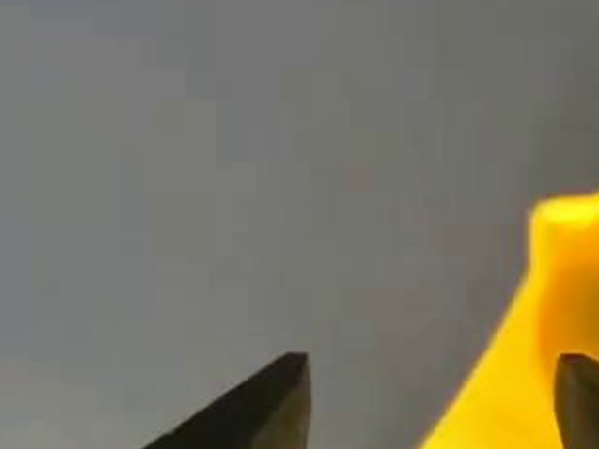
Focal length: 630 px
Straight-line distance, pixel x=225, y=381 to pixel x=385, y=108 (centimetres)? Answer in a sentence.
The real-world distance between pixel x=225, y=381 and pixel x=385, y=108 is approximately 8.3 cm.
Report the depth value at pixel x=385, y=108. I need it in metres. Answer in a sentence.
Measured from the camera, pixel x=385, y=108 is 0.147 m away.
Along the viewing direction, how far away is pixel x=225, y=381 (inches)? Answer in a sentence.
Pixel x=225, y=381 is at a depth of 6.7 in.
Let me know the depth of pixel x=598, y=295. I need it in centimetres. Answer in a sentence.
The z-distance from the camera to pixel x=598, y=295 is 11.7 cm.
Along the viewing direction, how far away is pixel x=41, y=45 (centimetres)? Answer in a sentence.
Measured from the camera, pixel x=41, y=45 is 20.0 cm away.
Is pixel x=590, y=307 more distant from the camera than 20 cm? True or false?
False.
